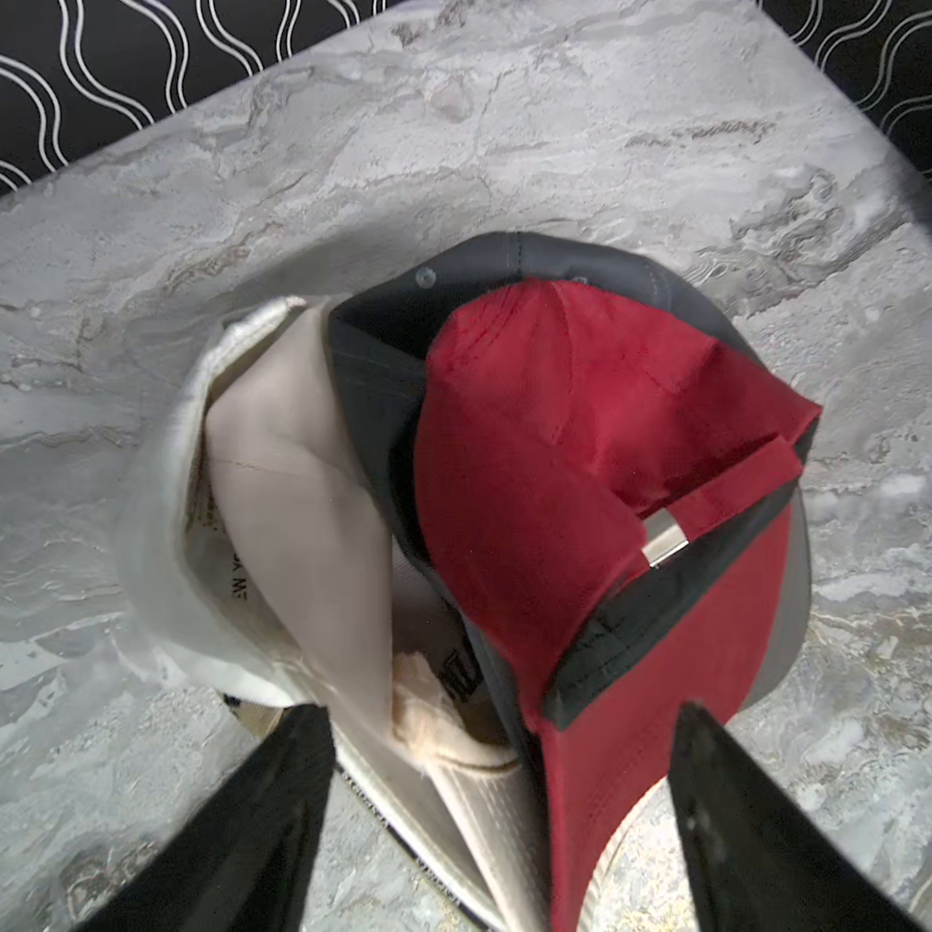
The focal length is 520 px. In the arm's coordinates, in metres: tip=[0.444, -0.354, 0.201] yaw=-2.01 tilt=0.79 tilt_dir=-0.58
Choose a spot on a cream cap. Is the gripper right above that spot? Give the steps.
Cream cap: at (269, 451)
Where the gripper would land: (453, 661)
Gap right in the picture ≈ -0.065 m
Gap up in the picture ≈ 0.066 m
Picture right, in the arm's axes = (cos(yaw), sin(yaw)) = (cos(-2.01), sin(-2.01)) = (-0.425, -0.905)
Picture up, in the arm's axes = (-sin(yaw), cos(yaw)) = (0.905, -0.425)
Move = gap right * picture right + gap up * picture up = -0.065 * (-0.425, -0.905) + 0.066 * (0.905, -0.425) = (0.087, 0.031) m
Goal = tip + move = (0.444, -0.354) + (0.087, 0.031) = (0.531, -0.323) m
Distance to move = sqrt(0.087^2 + 0.031^2) = 0.092 m
Lined up (within 0.02 m)? 0.092 >= 0.02, so no
